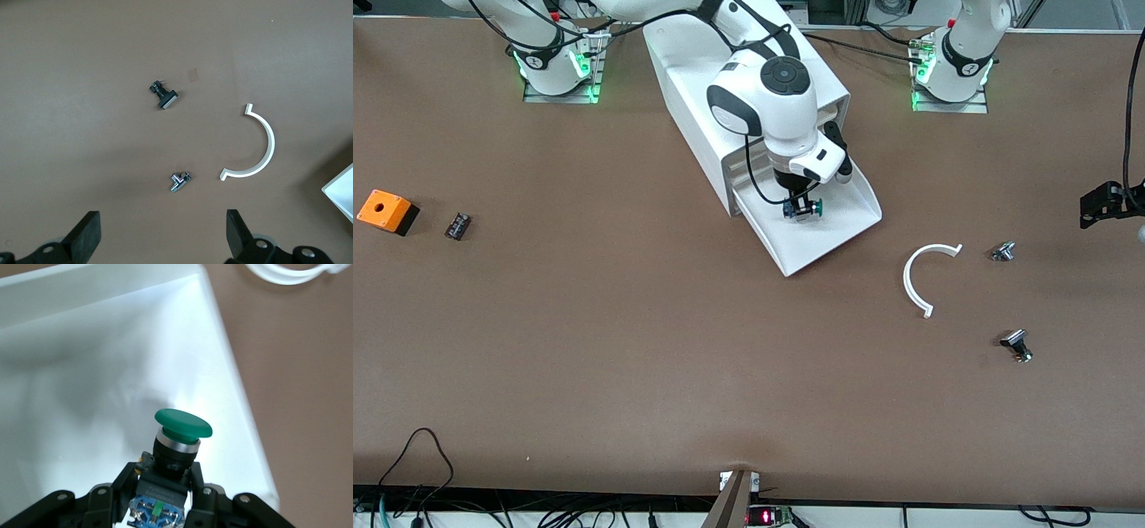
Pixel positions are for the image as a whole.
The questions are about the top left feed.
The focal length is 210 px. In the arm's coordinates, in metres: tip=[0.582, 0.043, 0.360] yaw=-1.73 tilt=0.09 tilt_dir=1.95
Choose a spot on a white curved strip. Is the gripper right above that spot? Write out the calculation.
White curved strip: at (271, 144)
Going straight down, the gripper lands at: (185, 139)
Gap right in the image ≈ 0.203 m
Gap up in the image ≈ -0.012 m
Image right, in the arm's axes = (cos(yaw), sin(yaw)) = (cos(-1.73), sin(-1.73)) = (-0.159, -0.987)
Image up, in the arm's axes = (-sin(yaw), cos(yaw)) = (0.987, -0.159)
Move = gap right × image right + gap up × image up = 0.203 × (-0.159, -0.987) + (-0.012) × (0.987, -0.159) = (-0.044, -0.198) m
Target = tip + move = (0.582, 0.043) + (-0.044, -0.198) = (0.538, -0.155) m
Distance to move = √((-0.044)² + (-0.198)²) = 0.203 m
Lined up (within 0.02 m)? 0.203 ≥ 0.02, so no
